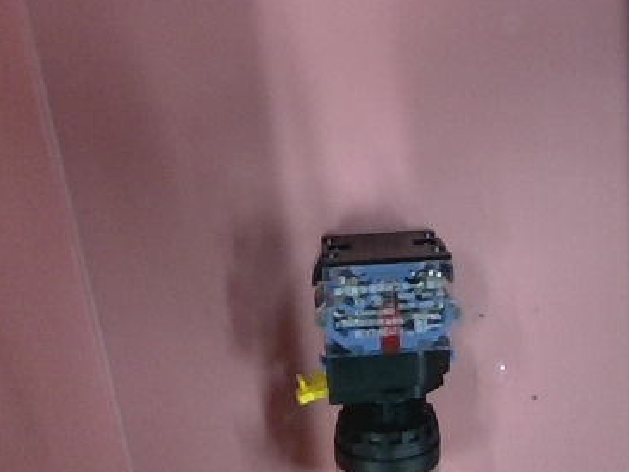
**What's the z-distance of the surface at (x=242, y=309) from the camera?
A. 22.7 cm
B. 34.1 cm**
A

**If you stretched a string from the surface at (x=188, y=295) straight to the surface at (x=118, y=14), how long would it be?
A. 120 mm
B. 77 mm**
B

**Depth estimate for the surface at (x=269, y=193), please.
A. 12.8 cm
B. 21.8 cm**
B

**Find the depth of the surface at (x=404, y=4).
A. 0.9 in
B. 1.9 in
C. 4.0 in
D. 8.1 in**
D

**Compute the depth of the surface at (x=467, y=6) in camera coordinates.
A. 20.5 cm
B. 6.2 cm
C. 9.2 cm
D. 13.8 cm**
A

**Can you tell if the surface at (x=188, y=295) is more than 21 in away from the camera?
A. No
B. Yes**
A

